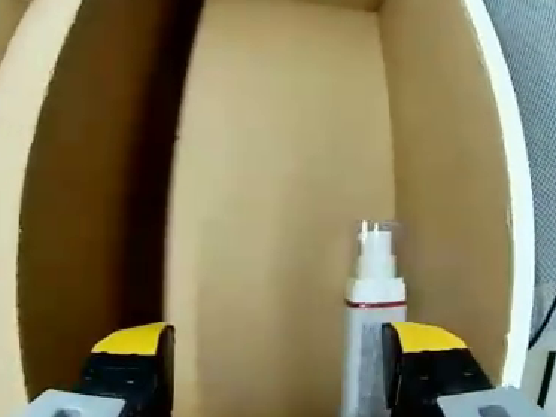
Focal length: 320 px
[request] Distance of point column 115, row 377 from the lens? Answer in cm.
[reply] around 7.1 cm
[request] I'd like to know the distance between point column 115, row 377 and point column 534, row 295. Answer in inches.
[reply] around 10.9 in
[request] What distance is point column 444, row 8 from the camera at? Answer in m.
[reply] around 0.110 m
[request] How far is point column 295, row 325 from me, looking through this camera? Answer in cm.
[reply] around 15.9 cm
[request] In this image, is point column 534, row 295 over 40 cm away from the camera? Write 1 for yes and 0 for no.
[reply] 0
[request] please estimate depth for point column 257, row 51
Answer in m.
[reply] around 0.178 m
